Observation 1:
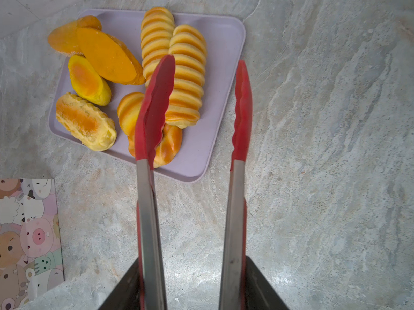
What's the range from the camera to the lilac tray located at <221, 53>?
about 31.4cm
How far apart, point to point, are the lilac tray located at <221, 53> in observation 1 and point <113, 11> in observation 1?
about 25.3cm
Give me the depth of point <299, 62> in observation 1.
about 28.9cm
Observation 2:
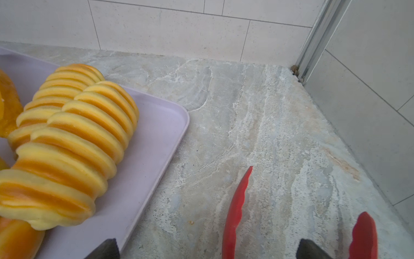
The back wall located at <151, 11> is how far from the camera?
about 37.3cm
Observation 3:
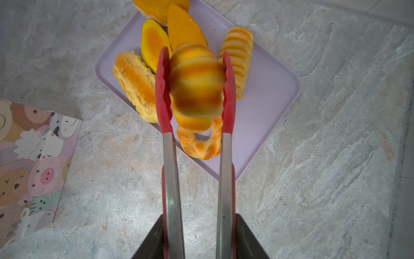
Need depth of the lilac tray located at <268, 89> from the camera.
about 31.3cm
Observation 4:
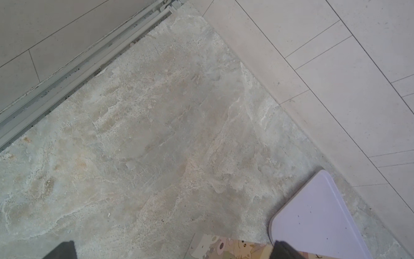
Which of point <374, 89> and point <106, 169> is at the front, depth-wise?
point <106, 169>
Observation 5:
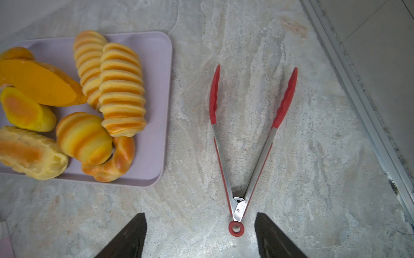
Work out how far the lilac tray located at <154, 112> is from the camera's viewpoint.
about 26.9cm
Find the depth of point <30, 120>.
about 26.1cm
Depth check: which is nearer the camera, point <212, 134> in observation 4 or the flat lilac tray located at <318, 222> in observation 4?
point <212, 134> in observation 4
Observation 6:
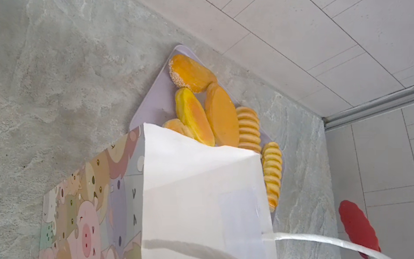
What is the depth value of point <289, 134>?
about 88.7cm
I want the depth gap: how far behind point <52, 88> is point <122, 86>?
about 10.1cm
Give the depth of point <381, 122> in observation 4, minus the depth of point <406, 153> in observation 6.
-38.0cm
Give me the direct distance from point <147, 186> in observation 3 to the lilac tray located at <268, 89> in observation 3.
about 31.9cm
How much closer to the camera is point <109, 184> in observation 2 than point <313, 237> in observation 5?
3.3cm
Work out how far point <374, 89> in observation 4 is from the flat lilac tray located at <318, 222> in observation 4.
about 31.1cm
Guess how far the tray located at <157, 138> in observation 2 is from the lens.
about 23.2cm
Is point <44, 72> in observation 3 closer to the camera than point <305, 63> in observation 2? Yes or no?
yes
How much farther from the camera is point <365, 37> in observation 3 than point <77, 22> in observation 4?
5.1cm
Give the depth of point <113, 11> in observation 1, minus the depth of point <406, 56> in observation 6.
-47.6cm
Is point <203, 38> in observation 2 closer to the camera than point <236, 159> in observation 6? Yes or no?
no
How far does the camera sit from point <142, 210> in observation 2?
about 15.8cm
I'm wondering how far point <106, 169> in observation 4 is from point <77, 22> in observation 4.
about 21.0cm
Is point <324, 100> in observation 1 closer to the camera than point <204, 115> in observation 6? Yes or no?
yes
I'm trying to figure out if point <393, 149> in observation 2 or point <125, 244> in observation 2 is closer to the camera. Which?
point <125, 244> in observation 2
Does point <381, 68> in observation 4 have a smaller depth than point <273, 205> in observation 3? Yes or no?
no
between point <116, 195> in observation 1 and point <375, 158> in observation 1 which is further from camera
point <116, 195> in observation 1
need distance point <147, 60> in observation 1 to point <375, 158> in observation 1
about 36.3cm
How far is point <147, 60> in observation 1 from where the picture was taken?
about 30.0cm
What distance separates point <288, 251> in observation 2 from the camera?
about 16.3cm
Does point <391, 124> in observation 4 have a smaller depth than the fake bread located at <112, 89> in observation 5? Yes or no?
no
